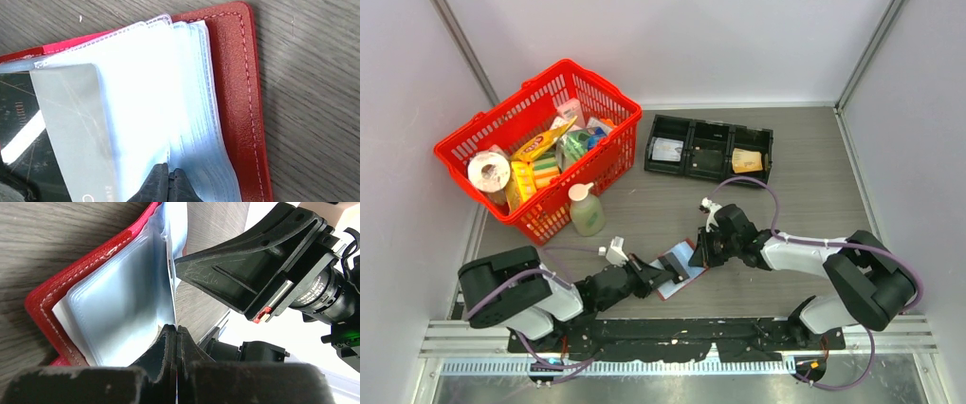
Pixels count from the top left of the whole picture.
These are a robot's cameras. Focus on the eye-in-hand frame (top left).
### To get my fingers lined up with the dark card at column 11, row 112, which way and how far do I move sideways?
0.069 meters left

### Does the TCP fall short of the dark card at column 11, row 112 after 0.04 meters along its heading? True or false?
false

